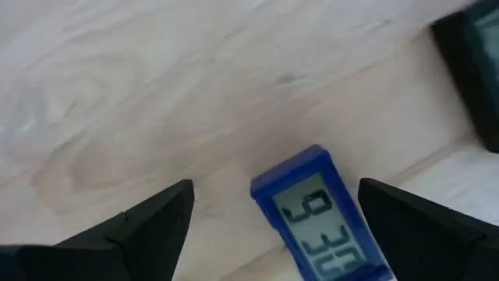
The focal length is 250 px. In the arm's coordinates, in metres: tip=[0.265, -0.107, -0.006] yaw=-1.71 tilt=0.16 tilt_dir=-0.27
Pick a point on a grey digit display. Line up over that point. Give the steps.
Grey digit display: pixel (323, 218)
Going straight down, the gripper lands at: (274, 187)
Offset right in the image ~ 0.021 m
Offset up in the image ~ -0.014 m
Image right, in the arm's axes = (cos(yaw), sin(yaw)) = (cos(-1.71), sin(-1.71)) = (-0.139, -0.990)
Image up, in the arm's axes = (-sin(yaw), cos(yaw)) = (0.990, -0.139)
Move = offset right * image right + offset up * image up = 0.021 * (-0.139, -0.990) + (-0.014) * (0.990, -0.139) = (-0.017, -0.019) m
Goal = tip + move = (0.265, -0.107) + (-0.017, -0.019) = (0.248, -0.126) m
Distance to move = sqrt((-0.017)**2 + (-0.019)**2) = 0.025 m
Lined up before the move (within 0.02 m)? 0.025 >= 0.02, so no
